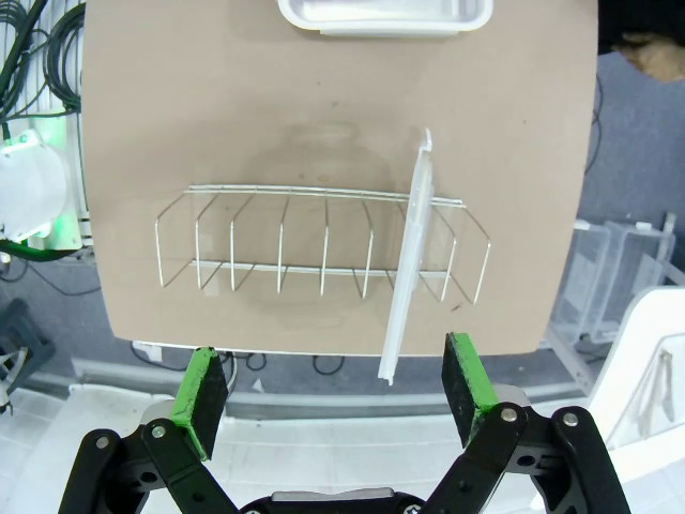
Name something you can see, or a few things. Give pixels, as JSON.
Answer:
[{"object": "wire rack", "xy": [321, 251]}, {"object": "spare lid", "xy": [408, 268]}]

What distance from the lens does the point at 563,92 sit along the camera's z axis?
14.35 inches

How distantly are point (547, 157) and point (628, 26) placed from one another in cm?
22.6

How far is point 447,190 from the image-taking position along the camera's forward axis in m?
0.406

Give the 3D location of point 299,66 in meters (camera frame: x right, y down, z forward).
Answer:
(-0.048, -0.200, 0.360)

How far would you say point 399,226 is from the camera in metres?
0.421

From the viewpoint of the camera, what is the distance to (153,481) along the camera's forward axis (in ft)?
0.303

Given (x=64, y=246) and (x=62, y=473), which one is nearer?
(x=64, y=246)

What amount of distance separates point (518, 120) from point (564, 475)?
0.385 meters

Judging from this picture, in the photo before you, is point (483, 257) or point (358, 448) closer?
point (483, 257)

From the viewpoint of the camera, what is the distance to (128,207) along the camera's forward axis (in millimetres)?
404

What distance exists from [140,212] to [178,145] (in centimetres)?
9.3

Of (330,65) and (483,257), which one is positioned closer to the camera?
(330,65)

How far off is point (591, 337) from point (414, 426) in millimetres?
941

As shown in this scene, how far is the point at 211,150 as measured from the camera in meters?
0.386

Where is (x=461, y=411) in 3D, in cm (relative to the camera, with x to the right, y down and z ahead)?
(3.7, 4.8, 11.6)

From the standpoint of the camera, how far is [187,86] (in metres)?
0.361

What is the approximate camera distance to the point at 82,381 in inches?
65.74
